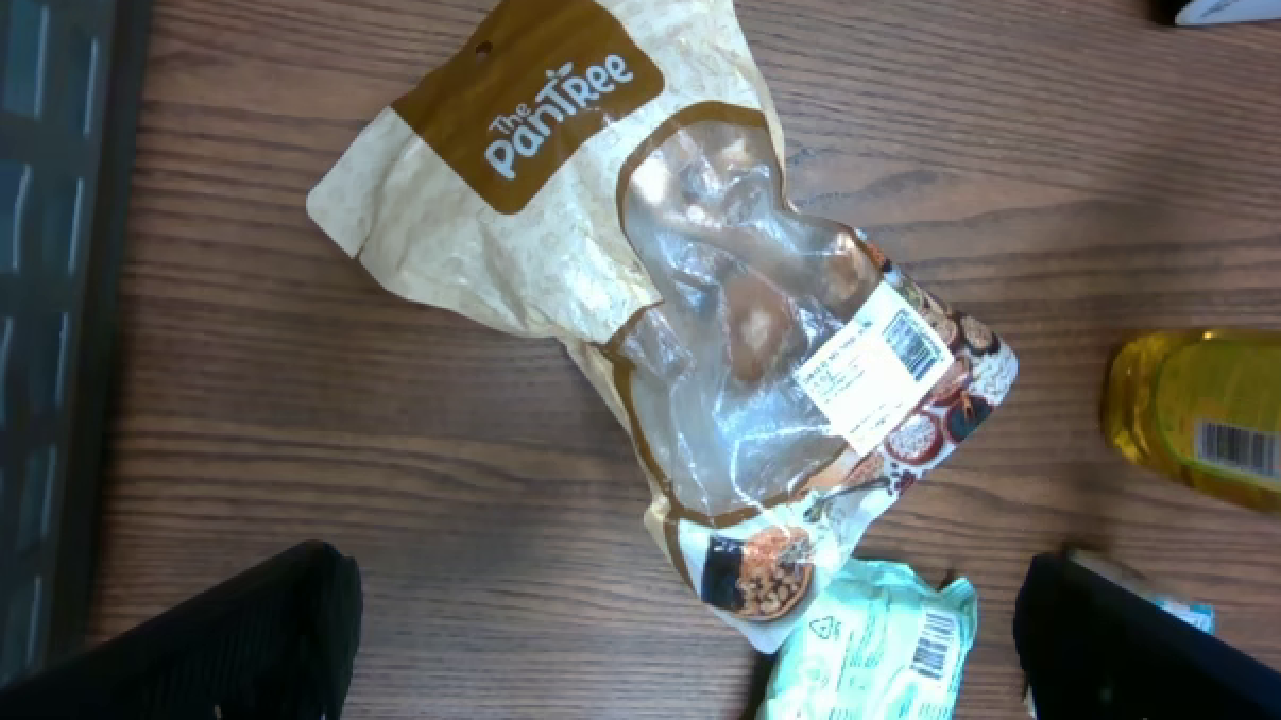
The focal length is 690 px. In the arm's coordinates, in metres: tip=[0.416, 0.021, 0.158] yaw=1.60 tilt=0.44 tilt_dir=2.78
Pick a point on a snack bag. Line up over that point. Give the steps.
Snack bag: at (549, 198)
Going straight down, the gripper lands at: (601, 406)
Gap right in the picture: about -0.018 m
Gap up in the picture: about 0.069 m
Picture right, in the arm's axes = (cos(yaw), sin(yaw)) = (cos(1.60), sin(1.60)) = (-0.029, 1.000)
Picture up, in the arm's axes = (-sin(yaw), cos(yaw)) = (-1.000, -0.029)
Move = gap right * picture right + gap up * picture up = -0.018 * (-0.029, 1.000) + 0.069 * (-1.000, -0.029) = (-0.068, -0.020) m
New position = tip + move = (0.416, 0.021) + (-0.068, -0.020) = (0.348, 0.001) m
Length of the move = sqrt((-0.068)^2 + (-0.020)^2) = 0.071 m
Lined up already (within 0.02 m)? 0.071 >= 0.02, so no
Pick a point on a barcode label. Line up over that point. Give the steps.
Barcode label: at (1235, 447)
Going straight down, the gripper lands at: (601, 406)
Gap right in the picture: about 0.200 m
Gap up in the picture: about -0.007 m
Picture right, in the arm's axes = (cos(yaw), sin(yaw)) = (cos(1.60), sin(1.60)) = (-0.029, 1.000)
Picture up, in the arm's axes = (-sin(yaw), cos(yaw)) = (-1.000, -0.029)
Move = gap right * picture right + gap up * picture up = 0.200 * (-0.029, 1.000) + (-0.007) * (-1.000, -0.029) = (0.001, 0.200) m
New position = tip + move = (0.416, 0.021) + (0.001, 0.200) = (0.417, 0.221) m
Length of the move = sqrt(0.001^2 + 0.200^2) = 0.200 m
Lined up already (within 0.02 m)? 0.200 >= 0.02, so no
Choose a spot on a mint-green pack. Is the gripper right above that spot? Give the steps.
Mint-green pack: at (880, 642)
Going straight down, the gripper lands at: (601, 406)
Gap right in the picture: about 0.103 m
Gap up in the picture: about -0.088 m
Picture right, in the arm's axes = (cos(yaw), sin(yaw)) = (cos(1.60), sin(1.60)) = (-0.029, 1.000)
Picture up, in the arm's axes = (-sin(yaw), cos(yaw)) = (-1.000, -0.029)
Move = gap right * picture right + gap up * picture up = 0.103 * (-0.029, 1.000) + (-0.088) * (-1.000, -0.029) = (0.085, 0.106) m
New position = tip + move = (0.416, 0.021) + (0.085, 0.106) = (0.501, 0.127) m
Length of the move = sqrt(0.085^2 + 0.106^2) = 0.136 m
Lined up (within 0.02 m)? 0.136 >= 0.02, so no
